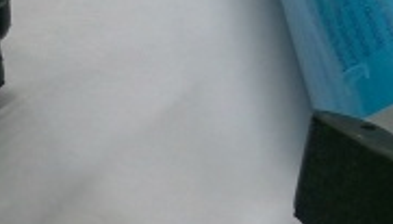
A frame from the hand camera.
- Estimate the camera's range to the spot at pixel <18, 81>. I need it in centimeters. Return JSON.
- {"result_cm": 14.5}
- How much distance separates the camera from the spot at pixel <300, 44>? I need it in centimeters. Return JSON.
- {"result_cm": 15.6}
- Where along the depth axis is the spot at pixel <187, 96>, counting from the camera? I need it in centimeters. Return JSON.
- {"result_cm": 16.1}
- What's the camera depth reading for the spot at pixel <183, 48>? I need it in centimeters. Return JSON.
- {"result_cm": 16.9}
